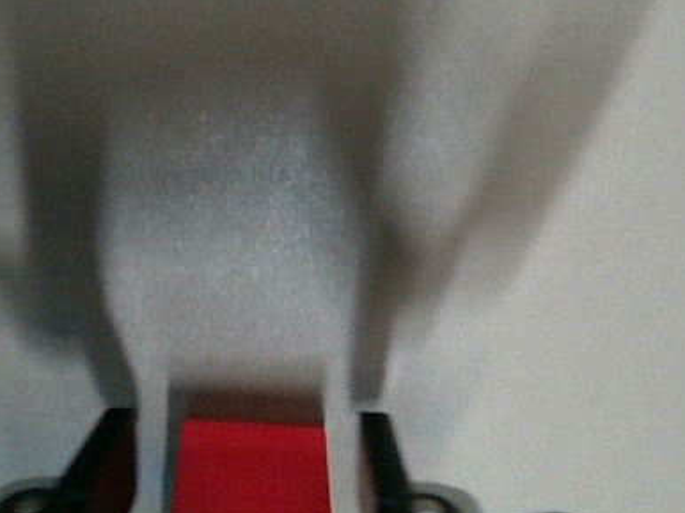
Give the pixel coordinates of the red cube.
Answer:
[249, 512]

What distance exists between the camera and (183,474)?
0.139 m

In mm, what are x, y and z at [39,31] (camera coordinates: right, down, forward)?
(-44, -33, 96)

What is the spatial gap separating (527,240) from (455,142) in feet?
0.088

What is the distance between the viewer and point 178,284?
0.130 meters

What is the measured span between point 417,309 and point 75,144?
0.072 m

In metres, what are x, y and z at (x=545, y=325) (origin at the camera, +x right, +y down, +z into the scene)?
(0.041, 0.014, 0.145)

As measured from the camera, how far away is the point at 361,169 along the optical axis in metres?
0.116

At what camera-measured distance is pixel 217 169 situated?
11.4cm

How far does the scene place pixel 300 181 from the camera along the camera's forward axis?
117 millimetres

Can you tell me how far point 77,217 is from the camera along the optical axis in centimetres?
11.8

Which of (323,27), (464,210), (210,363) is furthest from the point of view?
(210,363)

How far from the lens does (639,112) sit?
0.373 ft

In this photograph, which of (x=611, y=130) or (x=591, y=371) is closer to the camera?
(x=611, y=130)

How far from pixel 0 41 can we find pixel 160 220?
3.9 centimetres

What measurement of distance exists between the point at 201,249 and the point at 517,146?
58 millimetres

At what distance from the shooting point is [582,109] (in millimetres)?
112

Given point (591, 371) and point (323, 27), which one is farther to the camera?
point (591, 371)
